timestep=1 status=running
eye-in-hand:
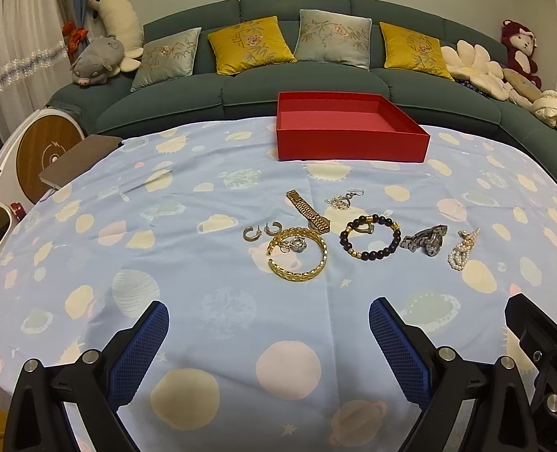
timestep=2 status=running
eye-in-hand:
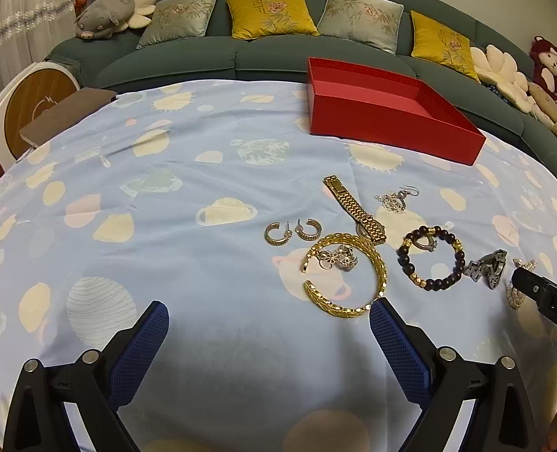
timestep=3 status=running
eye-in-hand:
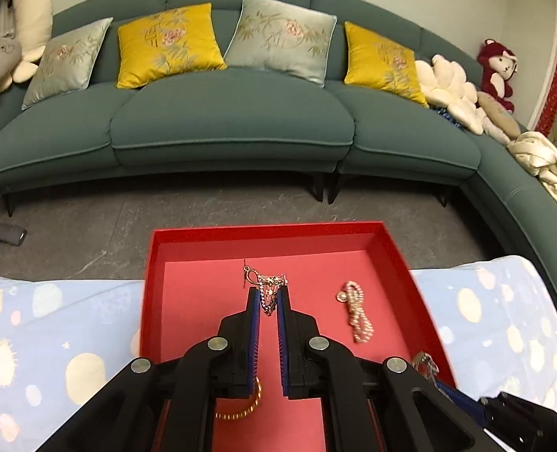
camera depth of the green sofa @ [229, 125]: 0.595 meters
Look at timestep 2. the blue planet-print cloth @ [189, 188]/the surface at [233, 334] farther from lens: The blue planet-print cloth @ [189, 188]
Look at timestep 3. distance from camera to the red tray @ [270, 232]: 0.240 meters
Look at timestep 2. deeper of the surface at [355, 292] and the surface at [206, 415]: The surface at [355, 292]
